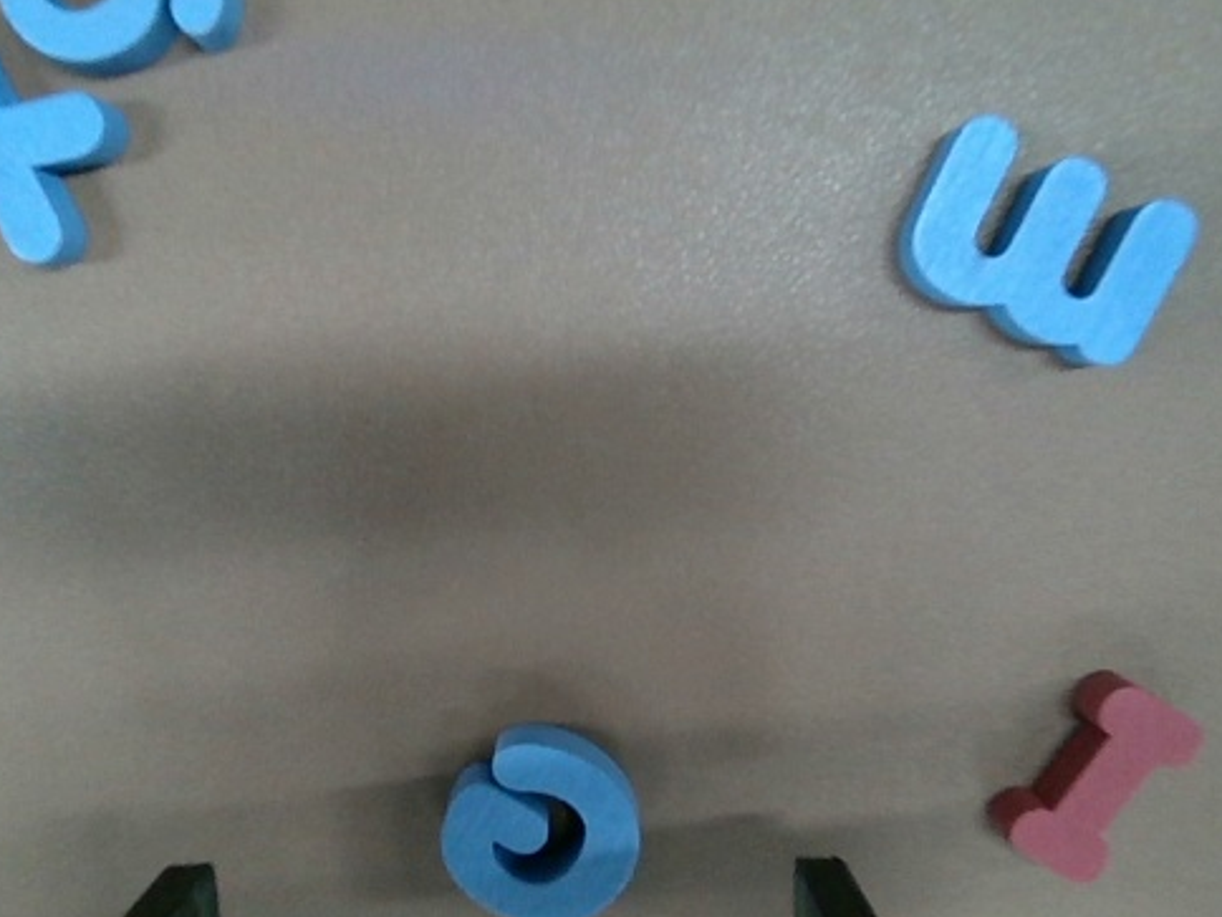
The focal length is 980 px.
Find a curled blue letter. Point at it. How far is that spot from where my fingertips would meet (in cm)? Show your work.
Where the fingertips would meet: pixel (509, 877), depth: about 16.4 cm
Curled blue letter: pixel (536, 870), depth: about 16.4 cm
Ahead = object depth - fingertip depth = 16.4 - 16.4 = 0.0 cm
Right of the fingertips: about 0.5 cm
Down from the fingertips: about -0.1 cm
Distance = sqrt(ahead^2 + right^2 + down^2) = sqrt(0.0^2 + 0.5^2 + (-0.1)^2) = 0.5 cm
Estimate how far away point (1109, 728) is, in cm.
15.0
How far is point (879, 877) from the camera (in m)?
0.166
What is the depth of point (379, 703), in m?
0.163
